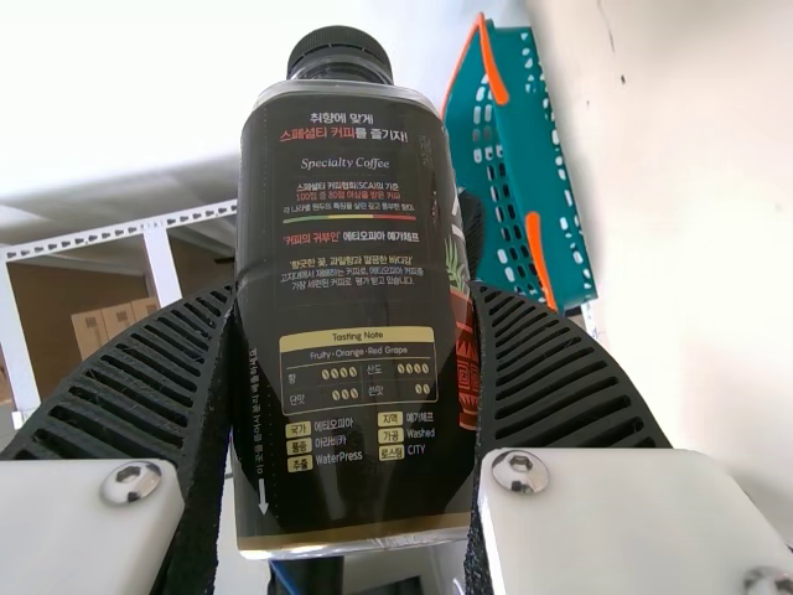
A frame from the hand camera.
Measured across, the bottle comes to 4.9 cm.
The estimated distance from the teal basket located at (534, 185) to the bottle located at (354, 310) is 48.0 cm.
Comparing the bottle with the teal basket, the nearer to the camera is the bottle.
